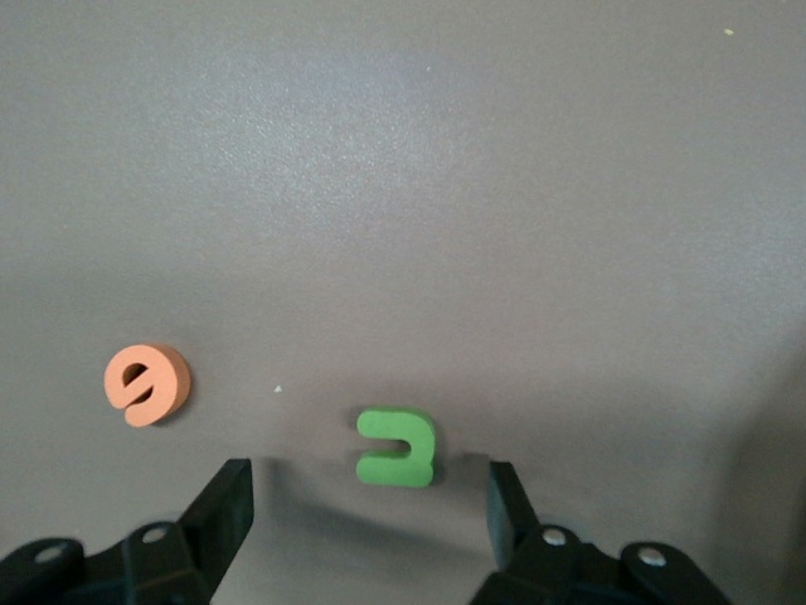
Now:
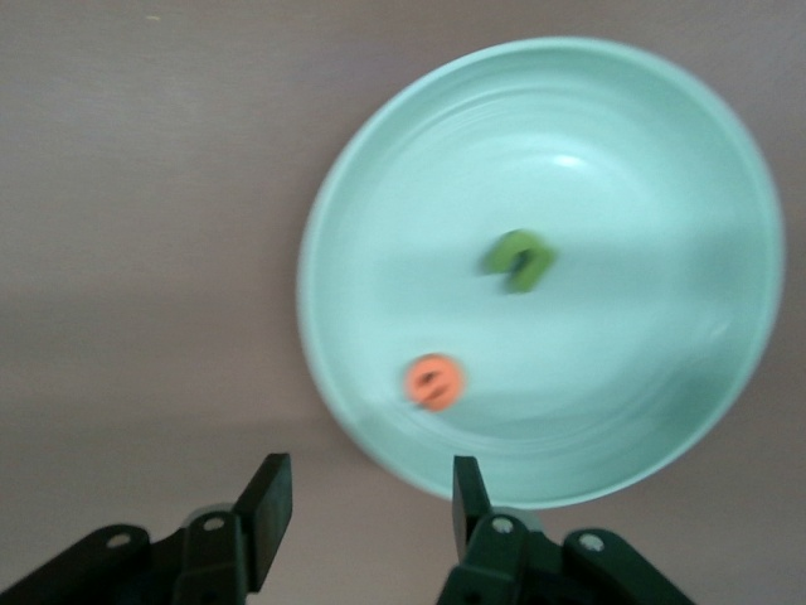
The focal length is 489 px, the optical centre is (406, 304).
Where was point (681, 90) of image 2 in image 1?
out of view
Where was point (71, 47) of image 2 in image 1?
[598, 34]
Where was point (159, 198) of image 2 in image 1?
[619, 255]
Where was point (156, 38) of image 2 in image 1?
[717, 57]
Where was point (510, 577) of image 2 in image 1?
on the gripper
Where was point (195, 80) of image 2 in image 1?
[745, 124]
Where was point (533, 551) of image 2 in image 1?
on the gripper
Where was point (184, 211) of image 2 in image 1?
[646, 284]
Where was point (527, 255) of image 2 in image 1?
out of view
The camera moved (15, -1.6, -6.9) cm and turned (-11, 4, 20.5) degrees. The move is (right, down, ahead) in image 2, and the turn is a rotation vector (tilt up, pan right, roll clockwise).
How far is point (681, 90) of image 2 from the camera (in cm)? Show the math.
Same point in image 1: out of view, so can't triangulate
Depth by eye ≈ 18.7 cm
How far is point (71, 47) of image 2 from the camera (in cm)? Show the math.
Same point in image 1: (598, 34)
Lens distortion: small
With the camera's turn undone = (598, 34) rotated by (11, -4, -20.5) degrees = (449, -151)
Parallax in x = 449 − 71 = 378 px
Pixels from centre = 449 − 406 = 43 px
Depth = (focal length × move right − pixels from centre × move ahead) ÷ parallax = (489 × 15 − 43 × (-6.9)) ÷ 378 = (7335 − (-296.7)) ÷ 378 = 7631.7 ÷ 378 = 20.2 cm
